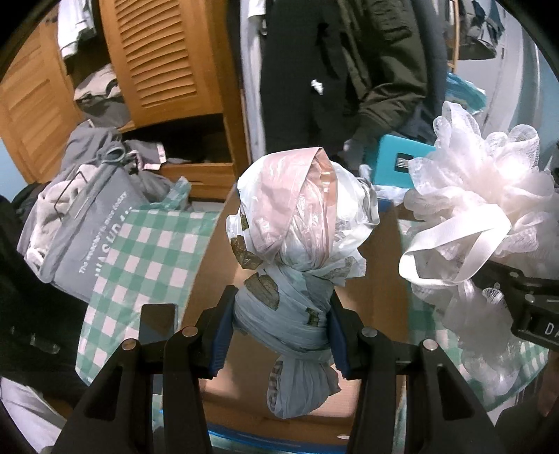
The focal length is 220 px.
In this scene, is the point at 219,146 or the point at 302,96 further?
the point at 219,146

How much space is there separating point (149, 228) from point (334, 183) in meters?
0.43

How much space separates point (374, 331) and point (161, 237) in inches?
16.35

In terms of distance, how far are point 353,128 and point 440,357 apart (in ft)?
1.94

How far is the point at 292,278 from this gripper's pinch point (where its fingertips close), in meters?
0.05

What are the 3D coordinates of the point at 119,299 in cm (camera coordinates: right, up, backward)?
(-30.0, -12.0, -30.9)

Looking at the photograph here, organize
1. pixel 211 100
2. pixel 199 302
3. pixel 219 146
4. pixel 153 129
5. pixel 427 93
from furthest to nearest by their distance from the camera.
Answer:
pixel 219 146, pixel 153 129, pixel 211 100, pixel 427 93, pixel 199 302

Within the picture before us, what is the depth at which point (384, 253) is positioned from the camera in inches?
10.47

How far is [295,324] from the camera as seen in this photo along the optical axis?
86 mm

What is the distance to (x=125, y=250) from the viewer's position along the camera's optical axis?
14.37 inches

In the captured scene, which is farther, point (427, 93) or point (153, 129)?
point (153, 129)

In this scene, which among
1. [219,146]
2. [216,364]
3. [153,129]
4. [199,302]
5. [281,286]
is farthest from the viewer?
[219,146]

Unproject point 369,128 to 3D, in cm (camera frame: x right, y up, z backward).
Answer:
(21.6, 25.4, -43.2)

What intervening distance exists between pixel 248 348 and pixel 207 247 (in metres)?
0.15

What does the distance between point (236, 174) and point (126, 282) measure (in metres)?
0.55

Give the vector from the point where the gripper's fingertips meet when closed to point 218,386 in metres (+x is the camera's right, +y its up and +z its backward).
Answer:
(-0.082, -0.174, -0.102)

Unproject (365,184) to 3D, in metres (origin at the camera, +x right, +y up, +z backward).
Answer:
(0.043, 0.025, -0.098)

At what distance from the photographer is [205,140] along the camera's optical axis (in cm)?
99.9

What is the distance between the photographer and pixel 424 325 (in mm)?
250

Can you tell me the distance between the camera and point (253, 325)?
9.0cm

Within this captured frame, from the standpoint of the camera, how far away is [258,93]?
1.565 ft

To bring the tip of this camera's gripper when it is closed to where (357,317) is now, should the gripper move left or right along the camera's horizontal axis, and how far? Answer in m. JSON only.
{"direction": "right", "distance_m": 0.035}

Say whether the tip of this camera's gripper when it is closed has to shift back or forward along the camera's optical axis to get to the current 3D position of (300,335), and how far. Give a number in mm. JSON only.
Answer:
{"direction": "back", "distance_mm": 45}

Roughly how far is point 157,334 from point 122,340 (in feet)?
0.28

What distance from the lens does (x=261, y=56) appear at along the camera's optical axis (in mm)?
394

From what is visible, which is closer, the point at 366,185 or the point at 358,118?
the point at 366,185

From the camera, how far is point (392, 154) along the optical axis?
445 millimetres
